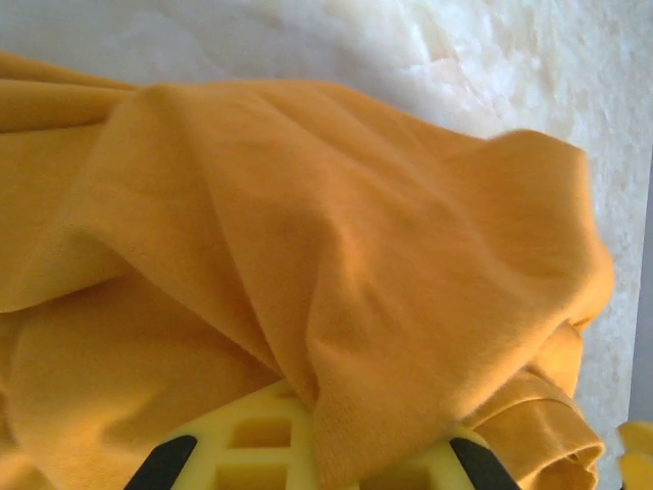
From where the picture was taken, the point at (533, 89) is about thirty-five centimetres away.
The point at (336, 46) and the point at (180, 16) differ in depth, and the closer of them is the point at (180, 16).
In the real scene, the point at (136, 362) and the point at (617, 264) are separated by fifty-eight centimetres, point to point.
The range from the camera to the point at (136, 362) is thirteen centimetres.
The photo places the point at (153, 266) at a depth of eleven centimetres.
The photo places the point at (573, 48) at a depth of thirty-nine centimetres.
